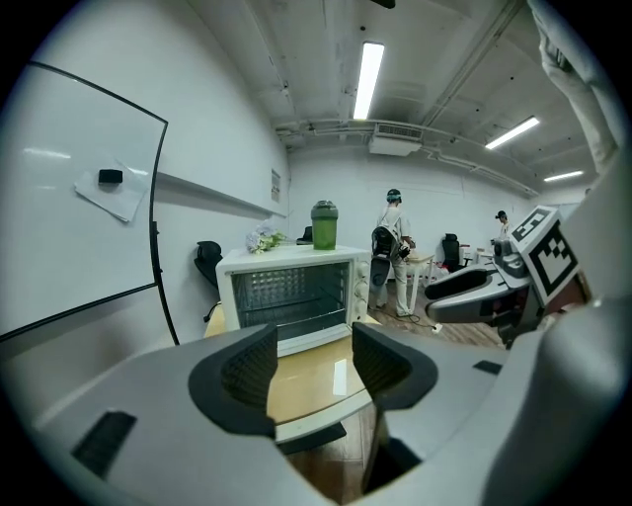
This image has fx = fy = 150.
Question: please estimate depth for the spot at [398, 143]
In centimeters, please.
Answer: 226.2 centimeters

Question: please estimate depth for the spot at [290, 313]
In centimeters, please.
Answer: 53.8 centimeters

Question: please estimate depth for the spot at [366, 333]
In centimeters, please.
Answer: 8.8 centimeters

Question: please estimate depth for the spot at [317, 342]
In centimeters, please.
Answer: 38.6 centimeters

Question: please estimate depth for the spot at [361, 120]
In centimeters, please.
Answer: 188.8 centimeters

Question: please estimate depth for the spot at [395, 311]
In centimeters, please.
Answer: 193.0 centimeters

